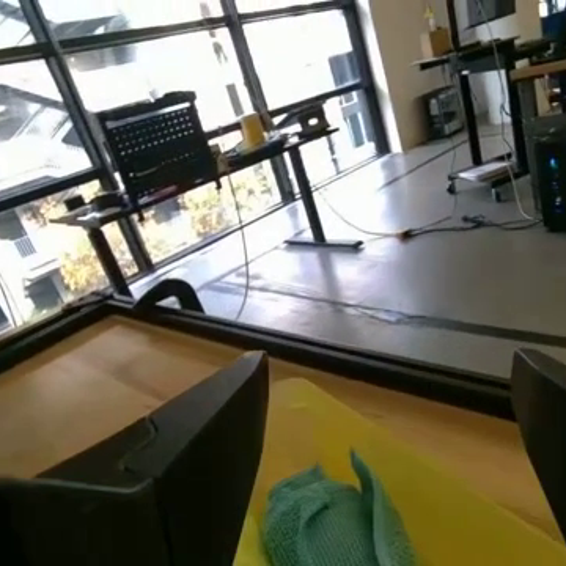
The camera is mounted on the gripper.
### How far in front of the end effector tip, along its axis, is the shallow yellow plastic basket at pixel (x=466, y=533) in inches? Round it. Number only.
3

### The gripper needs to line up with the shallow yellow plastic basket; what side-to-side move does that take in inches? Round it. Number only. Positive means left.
-2

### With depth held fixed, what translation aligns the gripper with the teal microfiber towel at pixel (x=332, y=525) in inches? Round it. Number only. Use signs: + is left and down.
(1, 5)

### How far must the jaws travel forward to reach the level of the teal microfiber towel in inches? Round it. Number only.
4

